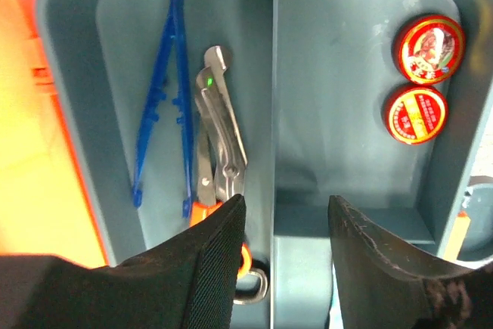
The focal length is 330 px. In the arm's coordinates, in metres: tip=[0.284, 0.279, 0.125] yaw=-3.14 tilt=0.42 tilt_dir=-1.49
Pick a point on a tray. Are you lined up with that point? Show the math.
Tray: pixel (306, 30)
Where the gripper would land: (288, 186)
Offset right in the image ~ 0.008 m
Offset up in the image ~ 0.073 m
Image right, in the arm's axes = (cos(yaw), sin(yaw)) = (cos(-3.14), sin(-3.14)) = (-1.000, -0.002)
Image up, in the arm's axes = (-sin(yaw), cos(yaw)) = (0.002, -1.000)
Move = offset right * image right + offset up * image up = 0.008 * (-1.000, -0.002) + 0.073 * (0.002, -1.000) = (-0.008, -0.073) m
Target = tip + move = (0.284, 0.279) + (-0.008, -0.073) = (0.276, 0.206) m
Distance to move = sqrt((-0.008)**2 + (-0.073)**2) = 0.073 m
Lined up (within 0.02 m)? 0.073 >= 0.02, so no
